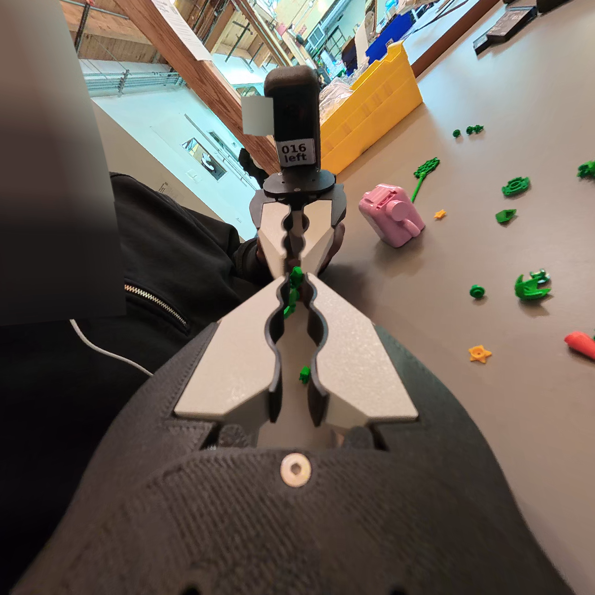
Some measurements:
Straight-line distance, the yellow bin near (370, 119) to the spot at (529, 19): 24cm.
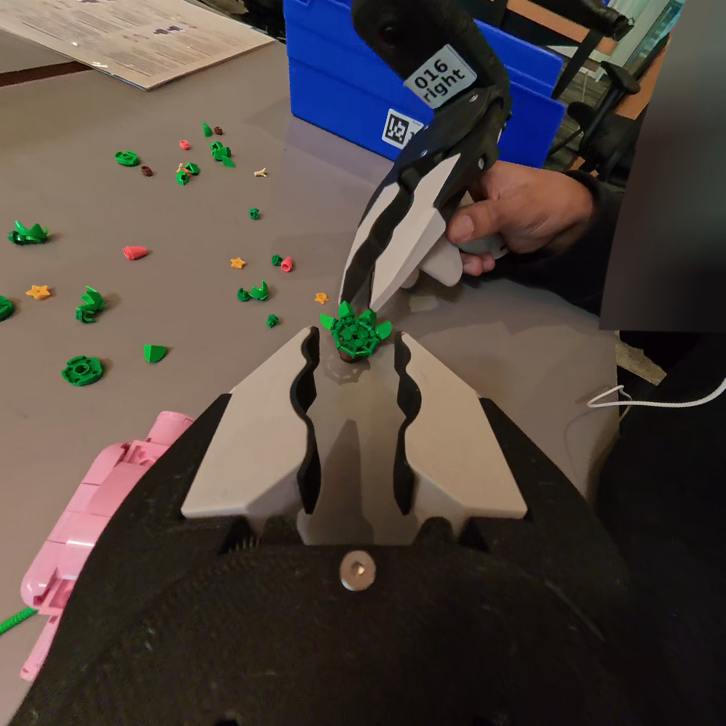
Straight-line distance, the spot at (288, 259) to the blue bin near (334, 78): 23cm.
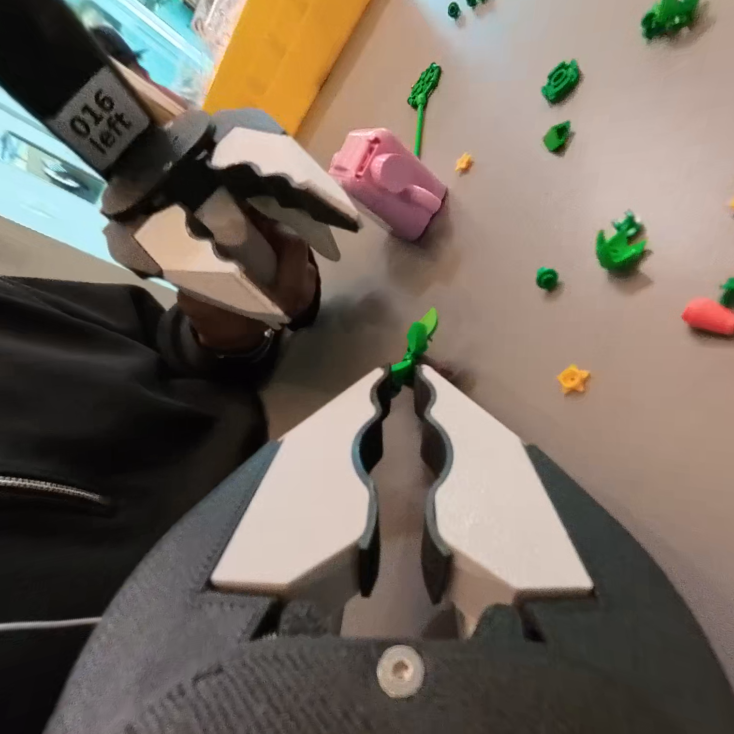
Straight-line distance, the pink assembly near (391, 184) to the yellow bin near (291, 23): 41cm.
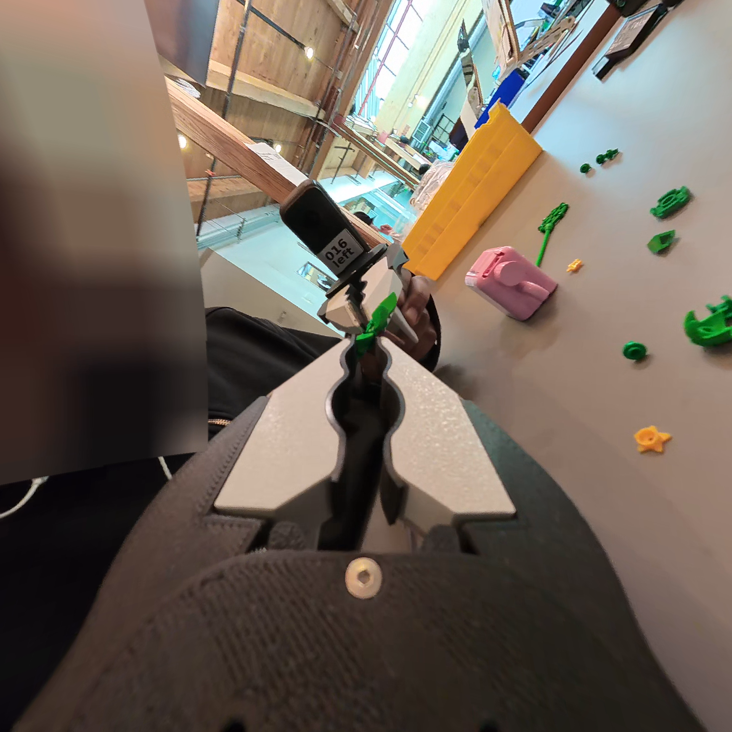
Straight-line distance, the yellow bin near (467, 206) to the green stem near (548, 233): 31cm.
